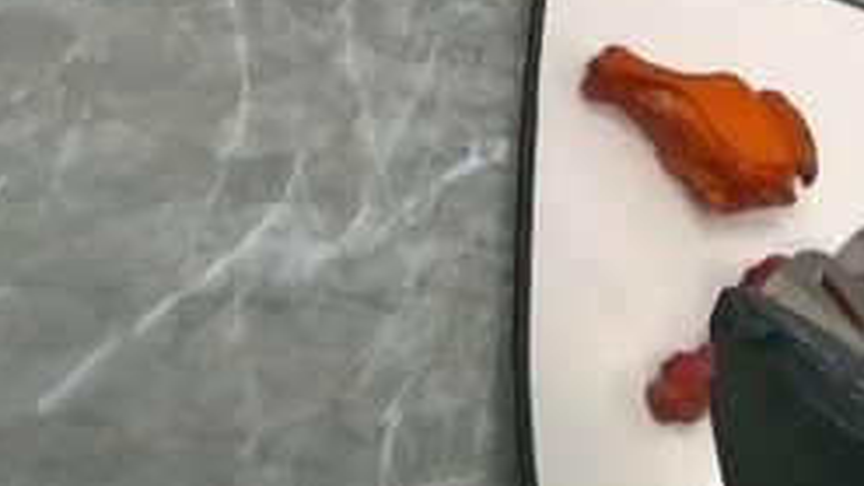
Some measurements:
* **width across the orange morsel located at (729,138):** 32 mm
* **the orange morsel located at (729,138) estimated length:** 57 mm
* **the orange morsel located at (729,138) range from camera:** 384 mm
